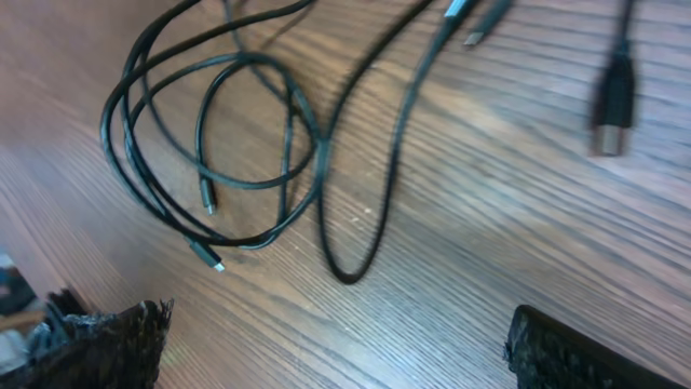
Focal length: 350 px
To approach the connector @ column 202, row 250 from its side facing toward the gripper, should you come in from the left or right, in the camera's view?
right
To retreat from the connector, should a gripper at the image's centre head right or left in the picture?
right
